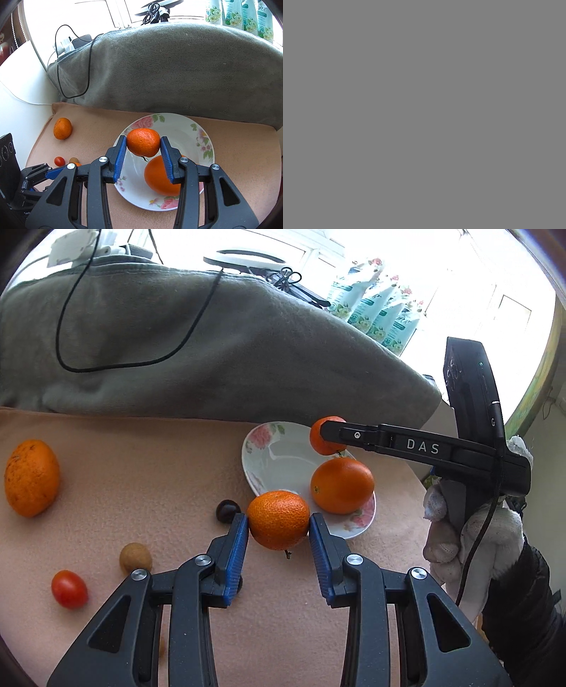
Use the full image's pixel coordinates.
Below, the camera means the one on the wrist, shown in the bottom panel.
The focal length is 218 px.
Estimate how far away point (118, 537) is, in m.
0.14
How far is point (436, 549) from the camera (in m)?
0.13
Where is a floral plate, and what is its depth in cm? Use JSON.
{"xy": [279, 454], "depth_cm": 27.9}
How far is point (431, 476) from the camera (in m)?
0.68
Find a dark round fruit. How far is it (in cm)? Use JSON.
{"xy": [226, 510], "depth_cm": 18.7}
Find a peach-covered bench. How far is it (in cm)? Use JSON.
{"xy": [141, 476], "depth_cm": 18.6}
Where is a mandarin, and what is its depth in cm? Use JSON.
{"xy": [278, 520], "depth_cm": 10.6}
